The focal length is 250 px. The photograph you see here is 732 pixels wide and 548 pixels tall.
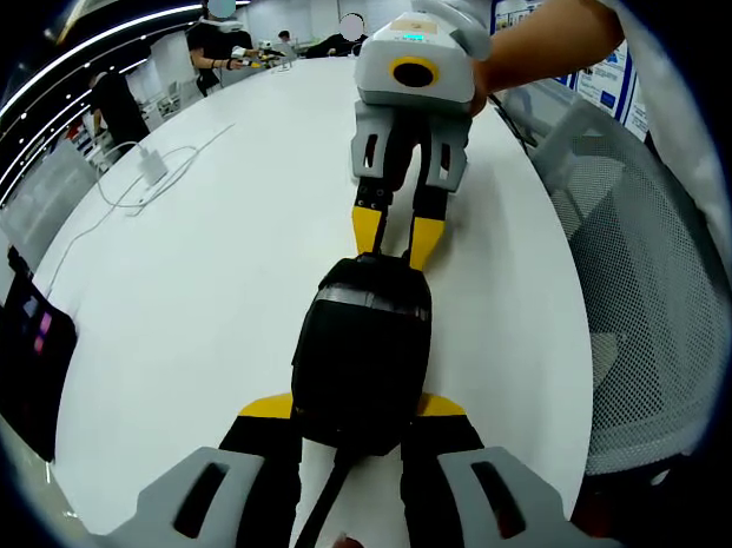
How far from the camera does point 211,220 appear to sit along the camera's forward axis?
0.24 m

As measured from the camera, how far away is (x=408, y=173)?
0.887ft

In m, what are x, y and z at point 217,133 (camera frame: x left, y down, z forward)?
(0.318, -0.306, 0.407)

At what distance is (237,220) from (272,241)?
0.193ft

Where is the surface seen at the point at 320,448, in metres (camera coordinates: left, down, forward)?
(0.027, 0.104, 0.121)

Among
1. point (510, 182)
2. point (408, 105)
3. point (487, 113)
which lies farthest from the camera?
point (487, 113)

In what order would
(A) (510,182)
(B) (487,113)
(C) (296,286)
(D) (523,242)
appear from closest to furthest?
(C) (296,286)
(D) (523,242)
(A) (510,182)
(B) (487,113)

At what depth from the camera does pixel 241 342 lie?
16.1cm

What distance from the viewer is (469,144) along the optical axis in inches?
12.88

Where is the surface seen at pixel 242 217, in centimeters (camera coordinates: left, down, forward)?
(13.0, -6.0, 23.6)

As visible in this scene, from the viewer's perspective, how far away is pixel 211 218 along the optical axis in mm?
239

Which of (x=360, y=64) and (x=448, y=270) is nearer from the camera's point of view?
(x=360, y=64)

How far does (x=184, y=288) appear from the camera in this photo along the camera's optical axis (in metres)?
0.19

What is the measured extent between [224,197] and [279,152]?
110 mm

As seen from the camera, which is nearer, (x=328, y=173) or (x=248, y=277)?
(x=248, y=277)

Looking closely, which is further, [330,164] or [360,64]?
[330,164]

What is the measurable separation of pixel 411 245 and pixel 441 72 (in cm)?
11.8

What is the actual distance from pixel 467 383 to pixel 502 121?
1.764 feet

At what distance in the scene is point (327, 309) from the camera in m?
0.07

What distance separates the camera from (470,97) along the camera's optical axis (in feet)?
0.38

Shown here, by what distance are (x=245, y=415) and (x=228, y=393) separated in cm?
8.3

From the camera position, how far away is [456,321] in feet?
0.56

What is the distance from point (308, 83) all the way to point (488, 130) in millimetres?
606
